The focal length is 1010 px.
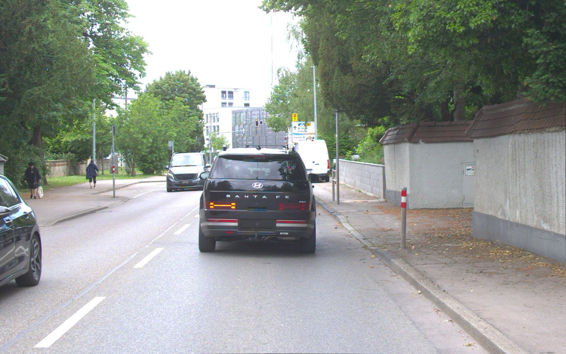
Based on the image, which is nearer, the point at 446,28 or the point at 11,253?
the point at 11,253

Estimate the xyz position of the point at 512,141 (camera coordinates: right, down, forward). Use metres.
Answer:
(3.63, -0.49, 15.87)

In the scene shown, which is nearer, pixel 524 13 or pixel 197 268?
pixel 524 13

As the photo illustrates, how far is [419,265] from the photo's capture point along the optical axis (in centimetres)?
1376

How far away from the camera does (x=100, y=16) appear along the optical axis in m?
58.2

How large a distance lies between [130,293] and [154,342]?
295 centimetres

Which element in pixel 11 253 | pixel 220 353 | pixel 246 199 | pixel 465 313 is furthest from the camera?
pixel 246 199

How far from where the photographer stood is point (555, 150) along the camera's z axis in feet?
43.9

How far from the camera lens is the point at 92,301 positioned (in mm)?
10969

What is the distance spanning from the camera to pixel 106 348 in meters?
8.29

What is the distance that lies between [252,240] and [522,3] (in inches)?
228

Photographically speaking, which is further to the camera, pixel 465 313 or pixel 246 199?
pixel 246 199

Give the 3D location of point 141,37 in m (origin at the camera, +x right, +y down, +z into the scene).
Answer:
(-8.20, -7.93, 59.44)

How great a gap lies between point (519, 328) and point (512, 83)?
5.62 meters

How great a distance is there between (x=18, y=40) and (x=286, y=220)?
1472 centimetres

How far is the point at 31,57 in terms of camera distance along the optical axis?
26.7m

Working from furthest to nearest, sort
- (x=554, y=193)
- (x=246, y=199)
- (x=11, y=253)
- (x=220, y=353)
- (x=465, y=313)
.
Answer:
1. (x=246, y=199)
2. (x=554, y=193)
3. (x=11, y=253)
4. (x=465, y=313)
5. (x=220, y=353)

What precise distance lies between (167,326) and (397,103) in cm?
1993

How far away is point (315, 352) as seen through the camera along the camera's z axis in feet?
26.7

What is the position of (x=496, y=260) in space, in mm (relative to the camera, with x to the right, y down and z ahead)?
(2987, 1192, 14022)

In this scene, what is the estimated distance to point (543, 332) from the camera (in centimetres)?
835

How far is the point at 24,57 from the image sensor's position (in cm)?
2694

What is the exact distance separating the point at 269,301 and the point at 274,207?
4.30 metres
